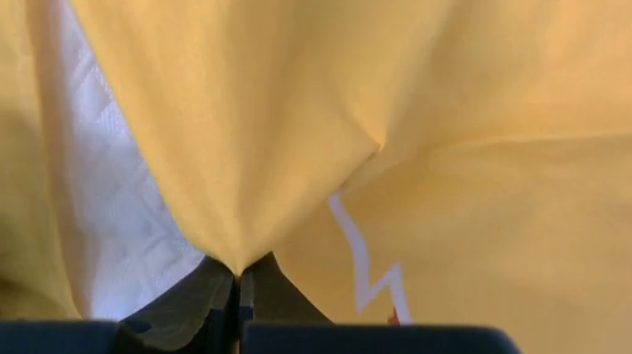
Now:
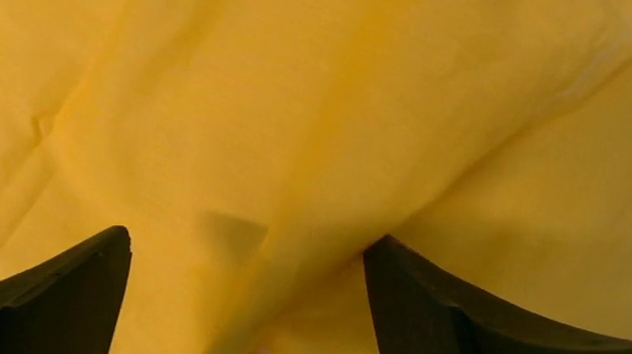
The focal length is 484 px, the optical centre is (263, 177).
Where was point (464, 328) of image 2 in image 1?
on the gripper
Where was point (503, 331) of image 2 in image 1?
on the gripper
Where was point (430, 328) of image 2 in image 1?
on the gripper
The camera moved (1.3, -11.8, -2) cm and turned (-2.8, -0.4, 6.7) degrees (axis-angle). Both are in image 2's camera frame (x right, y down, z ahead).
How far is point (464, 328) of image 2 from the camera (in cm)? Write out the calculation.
Match in image 1: it moves with the camera, so can't triangulate
Depth by eye: about 7.7 cm
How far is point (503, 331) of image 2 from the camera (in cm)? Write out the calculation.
Match in image 1: it moves with the camera, so can't triangulate
Depth by eye: about 7.1 cm
